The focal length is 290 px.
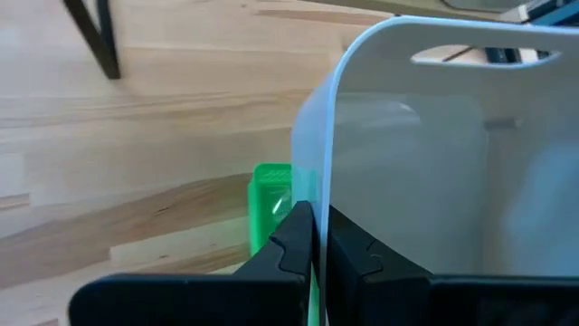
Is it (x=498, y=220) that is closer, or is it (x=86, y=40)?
(x=498, y=220)

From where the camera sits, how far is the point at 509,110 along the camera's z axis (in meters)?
0.170

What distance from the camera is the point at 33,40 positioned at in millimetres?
247

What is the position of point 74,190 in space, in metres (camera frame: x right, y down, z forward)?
(-0.185, 0.021, 0.247)

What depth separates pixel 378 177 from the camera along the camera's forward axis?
167 millimetres

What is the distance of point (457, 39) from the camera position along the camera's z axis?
108mm

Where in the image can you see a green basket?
(270, 198)

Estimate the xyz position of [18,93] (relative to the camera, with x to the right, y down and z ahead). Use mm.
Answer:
(-224, -59, 238)

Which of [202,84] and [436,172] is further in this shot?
[202,84]

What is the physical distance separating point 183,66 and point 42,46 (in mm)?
115

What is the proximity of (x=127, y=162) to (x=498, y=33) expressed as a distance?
0.921 feet

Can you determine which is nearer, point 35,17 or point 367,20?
point 35,17

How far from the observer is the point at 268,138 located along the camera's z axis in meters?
0.329

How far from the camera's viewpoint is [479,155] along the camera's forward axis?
0.175 metres

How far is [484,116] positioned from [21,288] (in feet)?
1.154

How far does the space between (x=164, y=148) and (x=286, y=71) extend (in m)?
0.165

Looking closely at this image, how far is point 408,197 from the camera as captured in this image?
0.170 meters

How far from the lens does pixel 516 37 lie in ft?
0.352
